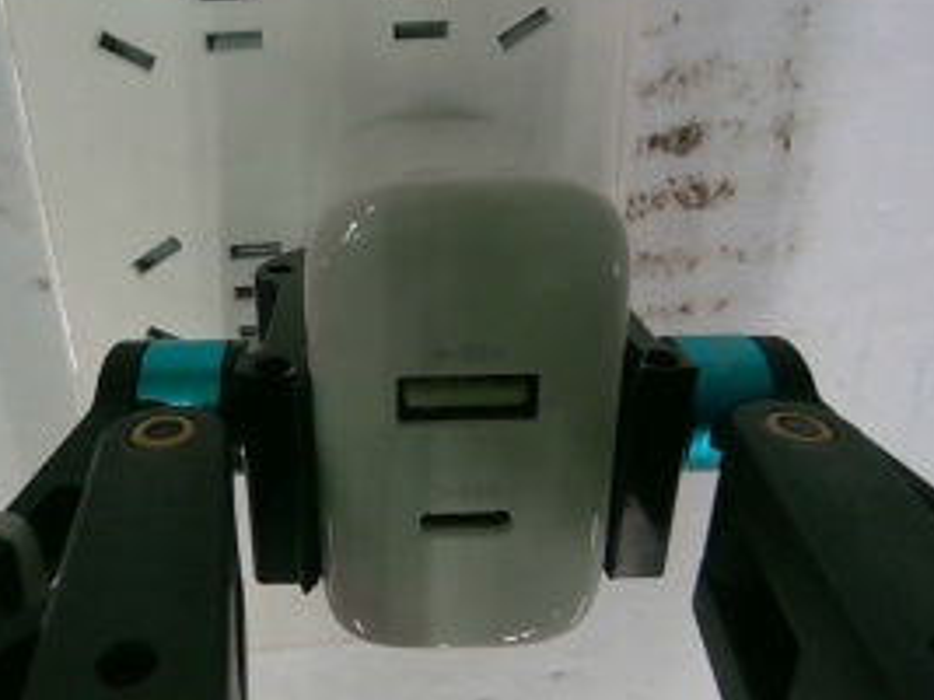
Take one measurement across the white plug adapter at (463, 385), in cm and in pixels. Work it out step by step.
Actual size ≈ 3.1 cm
Edge pixels: (313, 385), (617, 385)
Apparent size = 617 − 313 = 304 px
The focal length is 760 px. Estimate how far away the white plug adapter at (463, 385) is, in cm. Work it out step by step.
Depth = focal length × actual size ÷ apparent size = 760 × 3.1 ÷ 304 = 7.8 cm
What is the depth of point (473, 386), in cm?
7.7
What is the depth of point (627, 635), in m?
0.183
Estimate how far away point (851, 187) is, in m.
0.147
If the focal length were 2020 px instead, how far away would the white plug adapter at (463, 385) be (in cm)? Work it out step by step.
Depth = focal length × actual size ÷ apparent size = 2020 × 3.1 ÷ 304 = 20.6 cm
